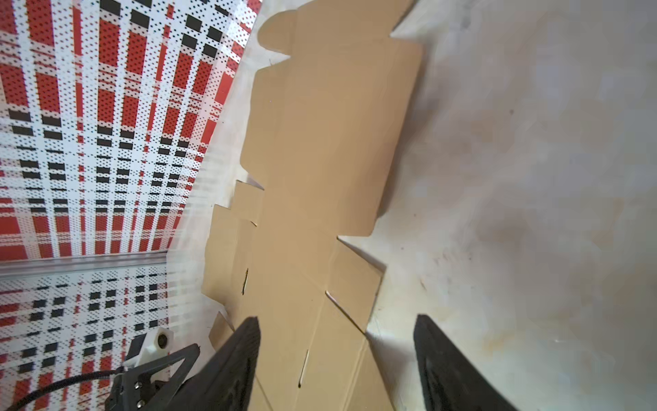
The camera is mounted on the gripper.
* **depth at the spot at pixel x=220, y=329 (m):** 0.365
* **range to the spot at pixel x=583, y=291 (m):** 0.094
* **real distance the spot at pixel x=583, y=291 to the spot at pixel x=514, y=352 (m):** 0.039
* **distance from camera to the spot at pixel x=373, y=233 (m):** 0.171
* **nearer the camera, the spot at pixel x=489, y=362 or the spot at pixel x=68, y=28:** spot at pixel x=489, y=362
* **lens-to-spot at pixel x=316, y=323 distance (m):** 0.210
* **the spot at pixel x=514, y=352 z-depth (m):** 0.108
